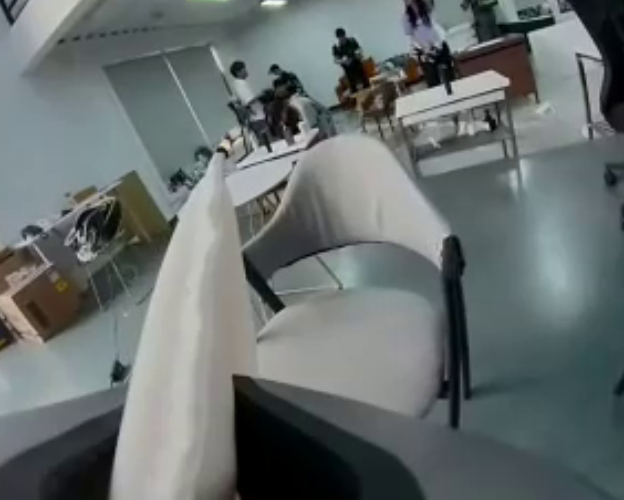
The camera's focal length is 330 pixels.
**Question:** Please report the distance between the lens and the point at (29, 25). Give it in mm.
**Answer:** 2046

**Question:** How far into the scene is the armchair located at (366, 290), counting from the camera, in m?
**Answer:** 0.855

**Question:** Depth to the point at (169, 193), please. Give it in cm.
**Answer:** 444.0

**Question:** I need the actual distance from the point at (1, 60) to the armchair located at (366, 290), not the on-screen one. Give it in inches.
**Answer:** 164.2

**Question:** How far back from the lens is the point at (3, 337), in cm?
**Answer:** 220.1

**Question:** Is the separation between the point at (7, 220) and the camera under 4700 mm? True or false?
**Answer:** True

